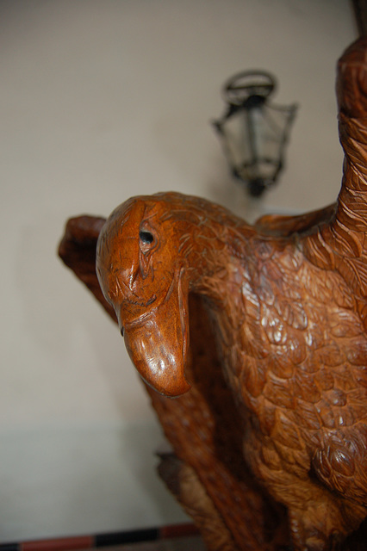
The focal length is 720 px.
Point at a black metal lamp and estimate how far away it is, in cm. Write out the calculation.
Location: (254, 130)
Edges: (250, 71), (258, 195)
Apparent span = √((258 - 250)² + (195 - 71)²) = 124 px
Physical span ≈ 48.0 cm
Distance from the camera = focal length × physical span / apparent span = 720 × 48.0 / 124 = 278.7 cm
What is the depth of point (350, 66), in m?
1.140
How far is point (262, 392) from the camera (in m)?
1.470
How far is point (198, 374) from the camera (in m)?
1.857
